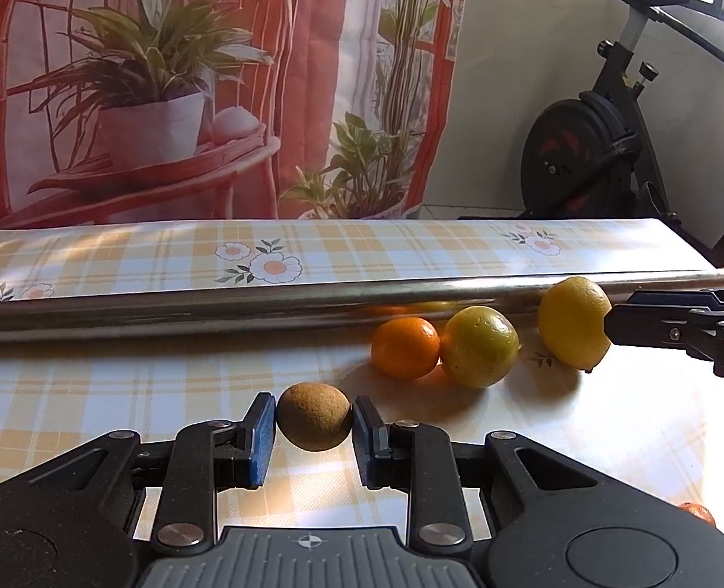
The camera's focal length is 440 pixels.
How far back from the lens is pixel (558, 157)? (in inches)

Estimated at 48.0in.

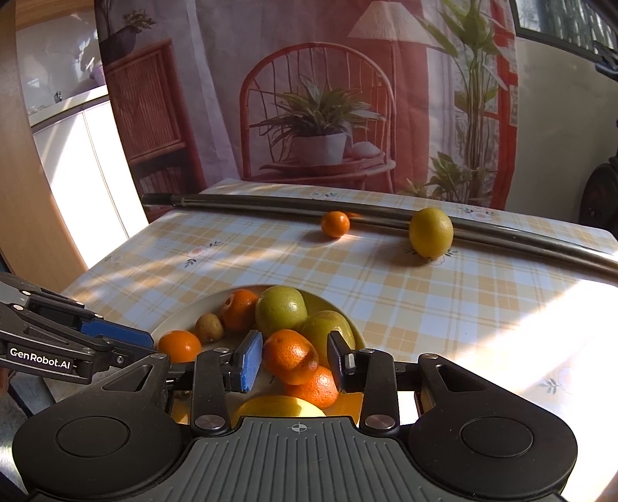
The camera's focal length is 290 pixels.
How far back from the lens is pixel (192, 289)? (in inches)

Estimated at 13.3in.

